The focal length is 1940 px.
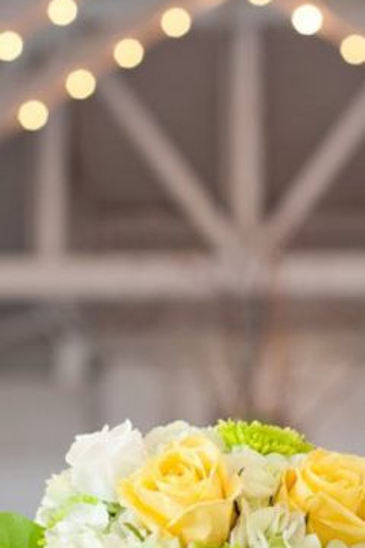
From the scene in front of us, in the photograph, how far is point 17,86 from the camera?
31.6 ft

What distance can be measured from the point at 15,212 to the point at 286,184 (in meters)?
1.70

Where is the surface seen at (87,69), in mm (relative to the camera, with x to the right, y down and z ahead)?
(-421, -904, 8689)

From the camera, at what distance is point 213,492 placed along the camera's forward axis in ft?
4.14

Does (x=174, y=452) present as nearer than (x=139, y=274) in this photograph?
Yes

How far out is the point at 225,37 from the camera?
37.5ft

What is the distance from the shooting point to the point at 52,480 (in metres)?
1.35

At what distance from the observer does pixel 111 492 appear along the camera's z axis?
4.31ft

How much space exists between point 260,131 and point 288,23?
691 millimetres

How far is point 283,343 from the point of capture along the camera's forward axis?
10742 millimetres

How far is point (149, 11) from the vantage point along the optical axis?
8.67m

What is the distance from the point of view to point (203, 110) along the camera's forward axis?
1172 centimetres

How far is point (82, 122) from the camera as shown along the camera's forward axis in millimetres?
11714

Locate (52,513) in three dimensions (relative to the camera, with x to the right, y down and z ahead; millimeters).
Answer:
(-91, 167, 1348)

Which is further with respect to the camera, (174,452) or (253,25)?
(253,25)

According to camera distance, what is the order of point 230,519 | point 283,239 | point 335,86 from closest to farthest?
point 230,519, point 283,239, point 335,86

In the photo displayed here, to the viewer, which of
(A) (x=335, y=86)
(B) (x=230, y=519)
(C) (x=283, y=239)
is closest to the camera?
(B) (x=230, y=519)

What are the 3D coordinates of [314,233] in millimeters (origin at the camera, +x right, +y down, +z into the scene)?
(797, -243, 11783)

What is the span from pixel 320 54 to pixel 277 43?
26 centimetres

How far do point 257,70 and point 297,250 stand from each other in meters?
1.69

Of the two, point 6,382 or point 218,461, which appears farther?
point 6,382

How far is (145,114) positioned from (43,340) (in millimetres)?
2775

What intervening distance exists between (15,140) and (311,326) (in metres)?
2.14
